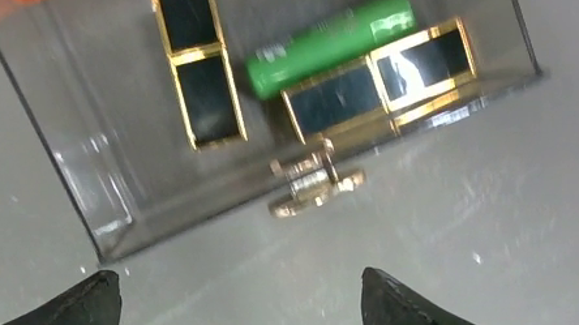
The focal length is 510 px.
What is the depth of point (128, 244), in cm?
23.1
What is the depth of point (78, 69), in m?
0.23
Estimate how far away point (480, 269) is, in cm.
24.3
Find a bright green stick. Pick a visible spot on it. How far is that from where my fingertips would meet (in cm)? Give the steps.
Where the fingertips would meet: pixel (238, 282), depth ≈ 14.9 cm
Bright green stick: pixel (326, 39), depth ≈ 19.9 cm
Forward = object depth − fingertip depth = 19.9 − 14.9 = 5.0 cm
Right of the fingertips ≈ 3.5 cm
Down from the fingertips ≈ -8.8 cm
Distance = √(forward² + right² + down²) = √(5.0² + 3.5² + (-8.8)²) = 10.7 cm
